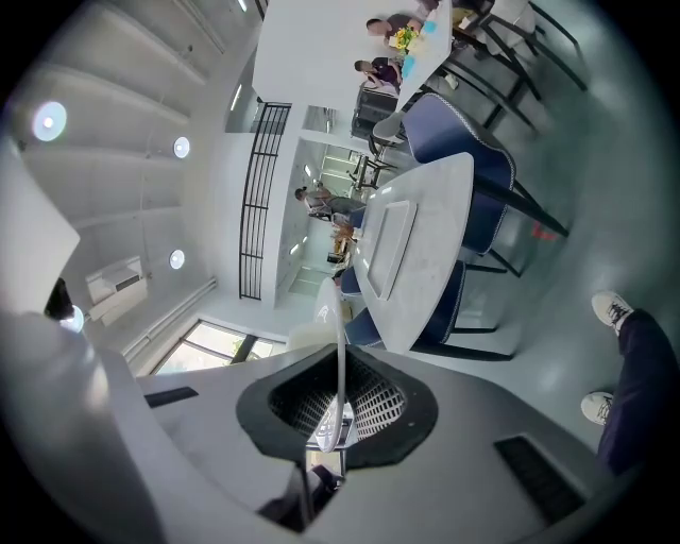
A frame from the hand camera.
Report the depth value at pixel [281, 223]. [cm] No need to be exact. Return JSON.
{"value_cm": 436}

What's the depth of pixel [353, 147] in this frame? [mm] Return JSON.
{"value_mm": 3495}

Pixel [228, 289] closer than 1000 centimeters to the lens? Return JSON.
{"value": true}

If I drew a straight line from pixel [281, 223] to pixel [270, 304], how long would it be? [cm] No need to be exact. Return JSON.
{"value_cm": 287}

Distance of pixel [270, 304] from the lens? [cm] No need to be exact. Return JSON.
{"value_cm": 537}

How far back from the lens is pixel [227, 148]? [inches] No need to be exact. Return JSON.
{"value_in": 129}

